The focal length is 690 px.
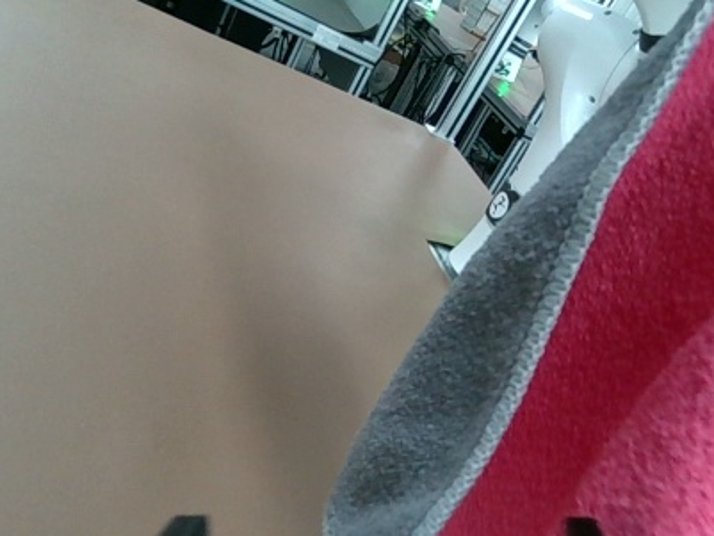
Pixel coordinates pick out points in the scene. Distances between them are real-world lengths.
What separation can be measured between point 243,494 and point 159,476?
5.8 cm

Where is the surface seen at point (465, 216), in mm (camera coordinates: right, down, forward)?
(200, -94, 1248)

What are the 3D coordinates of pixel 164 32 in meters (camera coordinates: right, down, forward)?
(-0.342, -0.423, 1.287)

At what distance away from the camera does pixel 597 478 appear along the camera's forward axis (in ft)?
0.501

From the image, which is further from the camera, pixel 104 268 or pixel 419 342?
pixel 104 268

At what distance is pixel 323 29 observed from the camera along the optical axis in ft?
7.360

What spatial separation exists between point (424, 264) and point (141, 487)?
0.582 meters

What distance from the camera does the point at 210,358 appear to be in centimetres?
59.9

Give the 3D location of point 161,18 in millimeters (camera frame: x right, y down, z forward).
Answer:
(-365, -470, 1349)

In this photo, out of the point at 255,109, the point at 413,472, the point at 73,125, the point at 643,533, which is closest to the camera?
the point at 643,533

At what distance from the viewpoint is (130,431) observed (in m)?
0.495

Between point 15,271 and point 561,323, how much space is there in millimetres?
521

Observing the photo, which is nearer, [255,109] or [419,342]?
[419,342]

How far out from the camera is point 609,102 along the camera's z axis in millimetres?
167

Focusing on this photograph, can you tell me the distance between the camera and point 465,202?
1312mm

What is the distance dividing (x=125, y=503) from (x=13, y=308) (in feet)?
0.619

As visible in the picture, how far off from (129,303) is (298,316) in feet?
0.560

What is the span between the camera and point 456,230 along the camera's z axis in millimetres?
1162

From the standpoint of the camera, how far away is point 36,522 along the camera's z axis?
411 millimetres

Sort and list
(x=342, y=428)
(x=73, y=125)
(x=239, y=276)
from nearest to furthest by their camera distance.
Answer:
1. (x=342, y=428)
2. (x=239, y=276)
3. (x=73, y=125)

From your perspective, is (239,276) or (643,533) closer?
(643,533)

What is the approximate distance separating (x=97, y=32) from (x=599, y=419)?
3.725 ft

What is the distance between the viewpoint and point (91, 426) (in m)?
0.485
